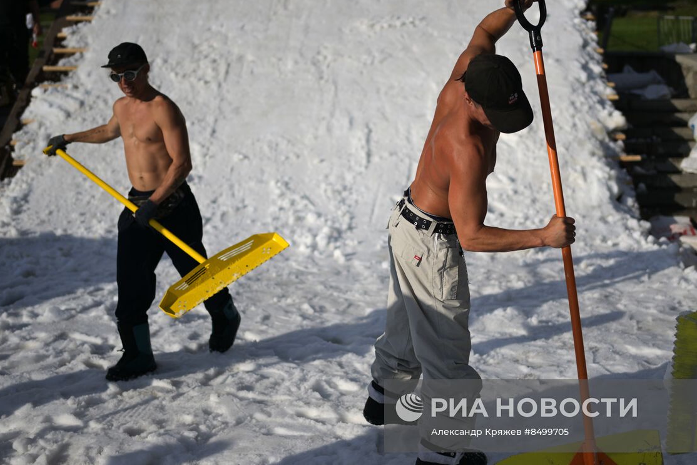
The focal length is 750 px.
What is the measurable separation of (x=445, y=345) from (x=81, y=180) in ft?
20.9

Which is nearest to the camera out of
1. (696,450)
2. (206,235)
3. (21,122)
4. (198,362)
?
(696,450)

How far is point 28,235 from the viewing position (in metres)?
7.69

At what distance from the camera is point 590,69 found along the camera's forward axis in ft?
29.8

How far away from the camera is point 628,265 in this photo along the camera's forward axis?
6575 millimetres

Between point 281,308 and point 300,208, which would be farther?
point 300,208

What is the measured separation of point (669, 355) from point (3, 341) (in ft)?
14.6

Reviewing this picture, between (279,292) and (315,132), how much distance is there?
2974mm

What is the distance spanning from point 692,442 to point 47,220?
21.9 feet

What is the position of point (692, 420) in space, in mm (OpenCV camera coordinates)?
(1498, 818, 3211)

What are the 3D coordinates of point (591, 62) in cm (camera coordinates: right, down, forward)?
(302, -211, 918)

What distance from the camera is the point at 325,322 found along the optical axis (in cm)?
566

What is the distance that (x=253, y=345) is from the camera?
5.20 m

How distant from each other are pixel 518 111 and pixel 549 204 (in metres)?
5.12

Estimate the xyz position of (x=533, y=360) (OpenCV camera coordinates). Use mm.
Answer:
(1175, 815, 4726)

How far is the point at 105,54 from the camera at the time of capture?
32.0 ft

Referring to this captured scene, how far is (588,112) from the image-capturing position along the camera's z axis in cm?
851

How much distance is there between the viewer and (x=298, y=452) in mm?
3705

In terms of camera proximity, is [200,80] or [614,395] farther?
[200,80]

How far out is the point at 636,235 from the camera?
23.5 feet

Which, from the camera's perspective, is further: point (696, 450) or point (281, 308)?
point (281, 308)

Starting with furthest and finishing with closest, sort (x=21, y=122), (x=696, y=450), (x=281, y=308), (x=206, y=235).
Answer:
(x=21, y=122) → (x=206, y=235) → (x=281, y=308) → (x=696, y=450)

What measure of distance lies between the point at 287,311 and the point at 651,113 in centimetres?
591
